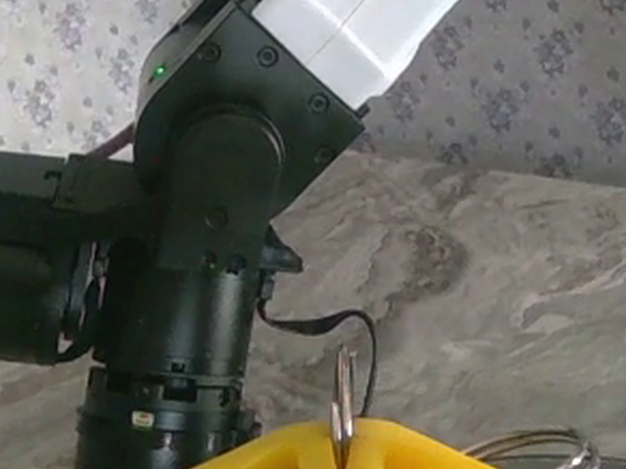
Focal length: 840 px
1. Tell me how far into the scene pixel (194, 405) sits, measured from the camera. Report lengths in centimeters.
Estimated at 28.6 centimeters.
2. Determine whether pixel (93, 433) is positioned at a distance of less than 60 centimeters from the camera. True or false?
True
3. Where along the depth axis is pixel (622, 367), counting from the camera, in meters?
Pixel (622, 367) sits about 0.526 meters away.
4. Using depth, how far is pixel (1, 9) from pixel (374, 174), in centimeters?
Roughly 39.6 centimeters.
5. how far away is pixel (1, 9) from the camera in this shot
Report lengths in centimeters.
Roughly 79.8 centimeters.
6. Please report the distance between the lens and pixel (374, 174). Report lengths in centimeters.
Roughly 83.3 centimeters from the viewpoint.
